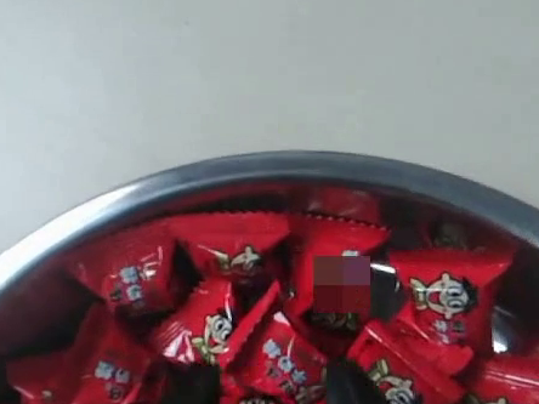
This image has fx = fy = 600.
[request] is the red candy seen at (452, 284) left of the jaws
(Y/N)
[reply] N
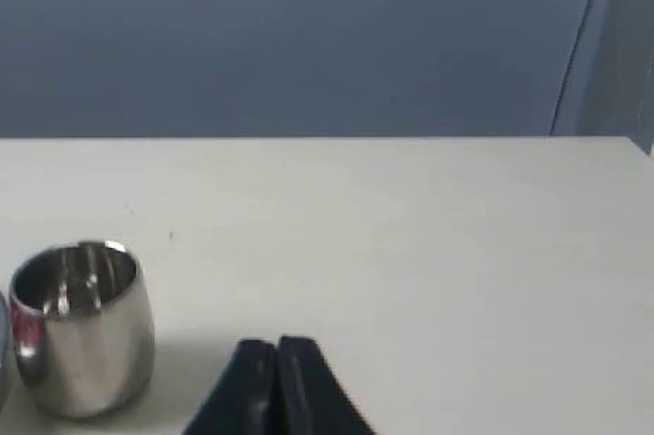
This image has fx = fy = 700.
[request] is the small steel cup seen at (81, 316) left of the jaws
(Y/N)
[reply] Y
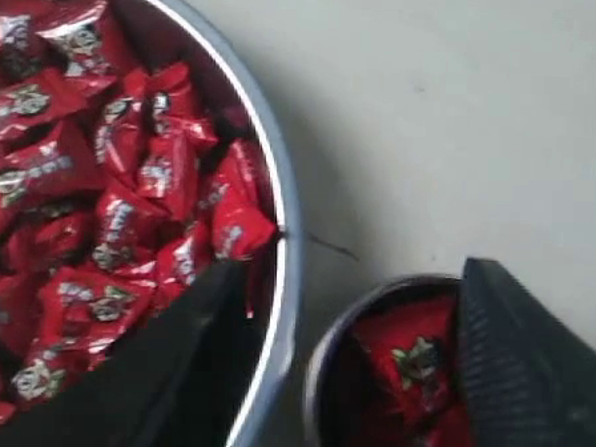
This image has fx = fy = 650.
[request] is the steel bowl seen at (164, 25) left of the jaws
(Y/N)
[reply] Y
